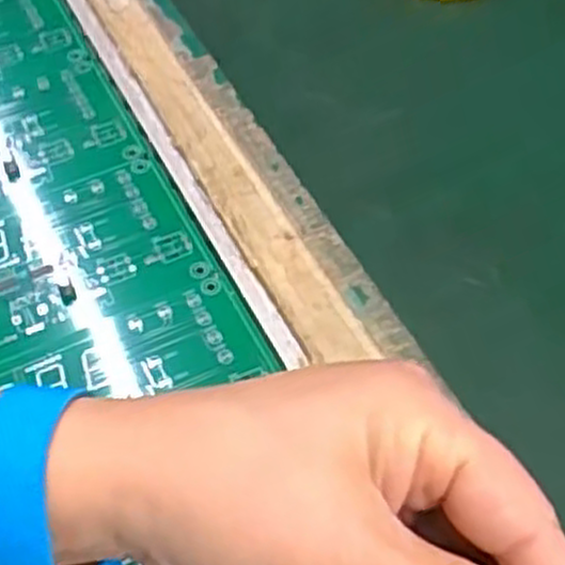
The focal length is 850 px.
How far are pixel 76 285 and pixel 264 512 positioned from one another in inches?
7.40

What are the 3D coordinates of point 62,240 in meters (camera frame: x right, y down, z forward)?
(-0.095, -0.018, 0.363)

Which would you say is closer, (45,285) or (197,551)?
(197,551)

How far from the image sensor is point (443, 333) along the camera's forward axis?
0.338m

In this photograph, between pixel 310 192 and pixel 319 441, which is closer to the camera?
pixel 319 441

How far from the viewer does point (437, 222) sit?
372mm

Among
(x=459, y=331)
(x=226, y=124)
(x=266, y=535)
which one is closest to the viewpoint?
(x=266, y=535)

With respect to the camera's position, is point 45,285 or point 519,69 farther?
point 519,69

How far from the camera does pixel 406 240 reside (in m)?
0.364

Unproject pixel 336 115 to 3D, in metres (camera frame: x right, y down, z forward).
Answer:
(0.025, -0.079, 0.408)

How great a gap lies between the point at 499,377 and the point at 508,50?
0.618 feet

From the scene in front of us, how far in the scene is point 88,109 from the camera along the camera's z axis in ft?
1.356

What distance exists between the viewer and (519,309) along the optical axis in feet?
1.141

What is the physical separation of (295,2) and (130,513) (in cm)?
32.8

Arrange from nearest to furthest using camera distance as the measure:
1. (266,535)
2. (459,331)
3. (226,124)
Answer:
(266,535) < (459,331) < (226,124)

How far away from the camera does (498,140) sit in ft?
1.327

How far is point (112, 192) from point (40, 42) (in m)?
0.113

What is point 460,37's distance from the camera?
0.443m

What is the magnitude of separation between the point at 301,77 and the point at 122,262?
0.134 metres

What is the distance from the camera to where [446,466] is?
0.653ft

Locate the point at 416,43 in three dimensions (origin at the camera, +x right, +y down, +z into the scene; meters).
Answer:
(0.067, -0.121, 0.440)

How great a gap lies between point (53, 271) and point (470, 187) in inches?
7.37

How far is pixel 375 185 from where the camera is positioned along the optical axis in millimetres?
383
